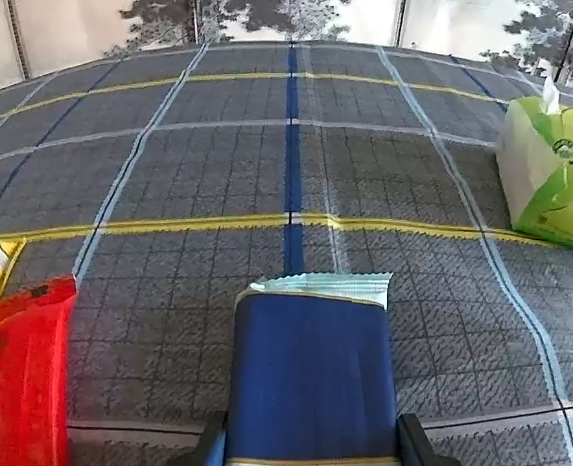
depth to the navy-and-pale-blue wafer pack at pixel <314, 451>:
94 millimeters
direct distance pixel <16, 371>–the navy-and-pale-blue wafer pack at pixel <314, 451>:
116 millimeters
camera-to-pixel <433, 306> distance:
158 millimeters
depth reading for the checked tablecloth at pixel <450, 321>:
152 millimeters
